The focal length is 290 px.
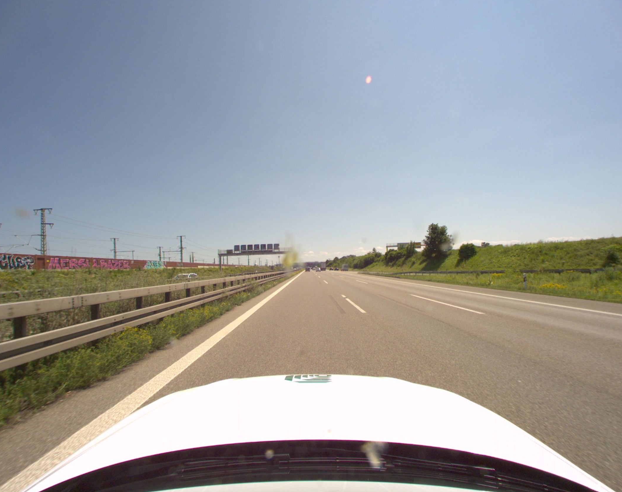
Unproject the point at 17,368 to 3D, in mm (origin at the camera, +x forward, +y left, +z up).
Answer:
(3574, 3876, -1592)

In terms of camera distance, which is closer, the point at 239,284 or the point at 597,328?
the point at 597,328

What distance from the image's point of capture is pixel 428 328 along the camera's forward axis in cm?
679

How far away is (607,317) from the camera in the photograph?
8.27 meters

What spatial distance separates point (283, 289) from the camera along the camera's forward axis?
20674 millimetres

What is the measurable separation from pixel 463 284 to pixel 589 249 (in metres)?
21.6

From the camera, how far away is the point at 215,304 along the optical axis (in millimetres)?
9833

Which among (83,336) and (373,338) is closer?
(83,336)

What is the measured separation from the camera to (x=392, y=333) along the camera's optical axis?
6.36 meters

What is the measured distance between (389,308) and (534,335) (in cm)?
457

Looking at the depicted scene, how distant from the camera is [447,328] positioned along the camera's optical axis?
692 cm

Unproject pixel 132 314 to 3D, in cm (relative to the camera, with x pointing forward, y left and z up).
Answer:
(534, 345, -131)

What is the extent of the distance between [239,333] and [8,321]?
384 centimetres

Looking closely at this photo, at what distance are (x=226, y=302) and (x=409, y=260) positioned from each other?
73875mm

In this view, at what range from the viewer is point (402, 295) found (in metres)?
14.9

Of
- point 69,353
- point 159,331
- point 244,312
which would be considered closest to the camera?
point 69,353

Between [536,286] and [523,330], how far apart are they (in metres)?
13.4

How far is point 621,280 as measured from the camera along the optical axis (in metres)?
16.1

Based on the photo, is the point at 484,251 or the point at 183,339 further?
the point at 484,251

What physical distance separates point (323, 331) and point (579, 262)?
38.7 metres

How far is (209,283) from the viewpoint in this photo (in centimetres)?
1044

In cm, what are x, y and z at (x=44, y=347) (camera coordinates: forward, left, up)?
(349, 341, -128)

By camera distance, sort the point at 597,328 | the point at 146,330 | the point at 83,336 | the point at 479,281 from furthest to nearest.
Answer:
the point at 479,281, the point at 597,328, the point at 146,330, the point at 83,336
